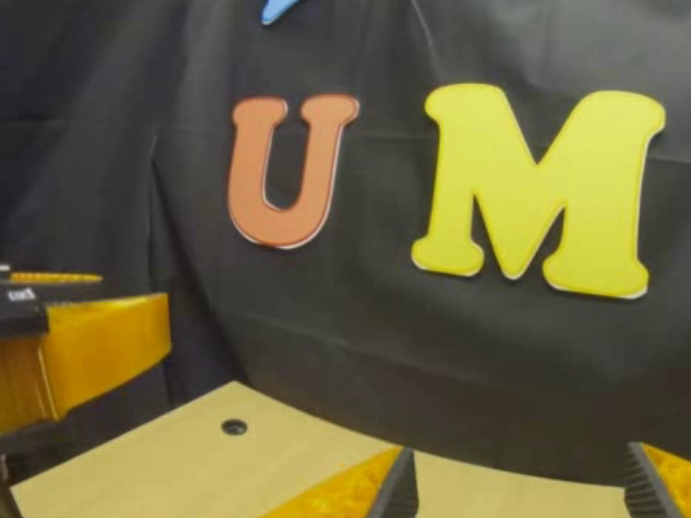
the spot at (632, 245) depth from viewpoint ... 606 millimeters
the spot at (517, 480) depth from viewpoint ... 730 millimeters
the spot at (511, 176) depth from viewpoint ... 692 millimeters
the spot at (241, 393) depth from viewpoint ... 1072 millimeters
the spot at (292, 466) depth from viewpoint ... 785 millimeters
